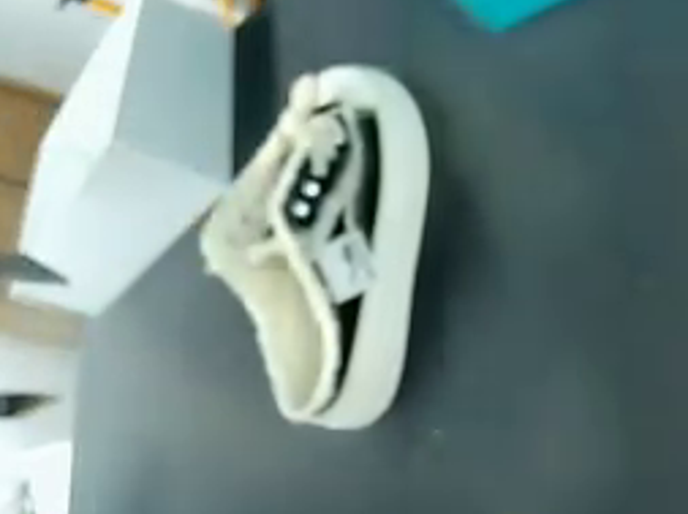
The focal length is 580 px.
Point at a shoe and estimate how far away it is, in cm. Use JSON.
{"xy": [333, 248], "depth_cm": 33.0}
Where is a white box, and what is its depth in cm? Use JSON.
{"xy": [129, 140], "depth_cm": 51.7}
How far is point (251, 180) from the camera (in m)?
0.380
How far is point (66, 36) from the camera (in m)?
1.877
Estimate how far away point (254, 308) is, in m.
0.373
